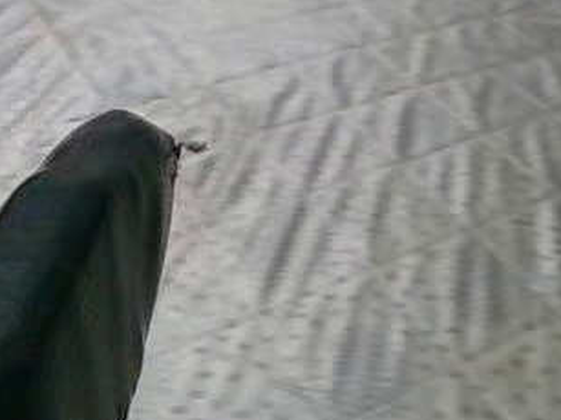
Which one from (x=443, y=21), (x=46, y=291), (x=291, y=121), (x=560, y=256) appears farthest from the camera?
(x=443, y=21)

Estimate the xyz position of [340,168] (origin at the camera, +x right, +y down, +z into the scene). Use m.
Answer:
(0.053, -0.036, 0.657)

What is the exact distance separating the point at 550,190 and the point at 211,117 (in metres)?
0.318

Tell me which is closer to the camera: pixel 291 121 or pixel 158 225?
pixel 158 225

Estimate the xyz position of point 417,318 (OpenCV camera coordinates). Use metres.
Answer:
(0.097, 0.076, 0.536)

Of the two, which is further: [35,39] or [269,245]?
[35,39]

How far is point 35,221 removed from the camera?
0.070m

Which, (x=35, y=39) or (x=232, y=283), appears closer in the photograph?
(x=232, y=283)

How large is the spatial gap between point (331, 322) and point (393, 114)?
0.871 ft

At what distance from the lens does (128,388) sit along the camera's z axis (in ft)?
0.290

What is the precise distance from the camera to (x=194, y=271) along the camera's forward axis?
0.567 meters

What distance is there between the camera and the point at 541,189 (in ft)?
2.116

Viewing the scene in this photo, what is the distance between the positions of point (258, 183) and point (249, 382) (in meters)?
0.195

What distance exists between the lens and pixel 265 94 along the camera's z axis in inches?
29.18

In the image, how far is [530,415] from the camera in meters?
0.482

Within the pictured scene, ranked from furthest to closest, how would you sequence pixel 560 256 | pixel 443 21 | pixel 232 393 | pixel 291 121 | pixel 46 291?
pixel 443 21
pixel 291 121
pixel 560 256
pixel 232 393
pixel 46 291

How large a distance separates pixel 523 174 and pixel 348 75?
21.5 cm

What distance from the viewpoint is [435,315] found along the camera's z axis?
1.769 ft

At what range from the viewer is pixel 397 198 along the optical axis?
630 mm

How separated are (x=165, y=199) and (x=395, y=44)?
2.495ft

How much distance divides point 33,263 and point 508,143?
2.205ft

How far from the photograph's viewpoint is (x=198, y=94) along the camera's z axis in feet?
2.437

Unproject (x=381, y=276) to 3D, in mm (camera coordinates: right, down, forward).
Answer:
(76, 49, 565)
